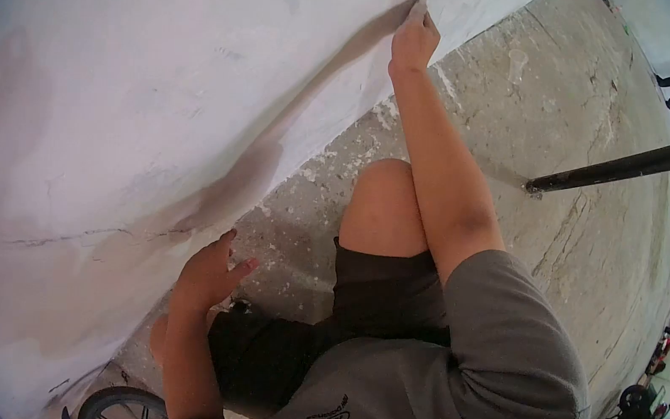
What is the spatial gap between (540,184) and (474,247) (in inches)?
27.53

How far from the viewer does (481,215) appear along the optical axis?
0.852ft

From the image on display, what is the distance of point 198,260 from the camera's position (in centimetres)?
34.0

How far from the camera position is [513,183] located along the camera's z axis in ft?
2.543

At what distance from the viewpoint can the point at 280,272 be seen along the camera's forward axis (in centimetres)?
72.5

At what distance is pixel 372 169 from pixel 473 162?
13.2cm

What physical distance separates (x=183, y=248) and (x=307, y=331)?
320 millimetres

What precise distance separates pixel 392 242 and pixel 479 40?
3.245 feet

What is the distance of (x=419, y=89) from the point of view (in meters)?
0.288

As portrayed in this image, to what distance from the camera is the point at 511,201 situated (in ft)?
2.526

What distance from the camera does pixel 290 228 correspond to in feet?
2.421

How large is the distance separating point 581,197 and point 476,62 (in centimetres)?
75.6

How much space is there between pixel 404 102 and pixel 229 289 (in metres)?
0.354

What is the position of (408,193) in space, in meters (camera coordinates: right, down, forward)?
(0.092, -0.020, 0.316)

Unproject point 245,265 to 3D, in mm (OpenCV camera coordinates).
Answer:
(-134, 84, 372)

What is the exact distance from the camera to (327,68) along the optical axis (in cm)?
33.7

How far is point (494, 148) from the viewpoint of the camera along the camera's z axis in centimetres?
78.2

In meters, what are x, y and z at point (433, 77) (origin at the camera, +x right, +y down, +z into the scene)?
(0.338, -0.450, 0.767)
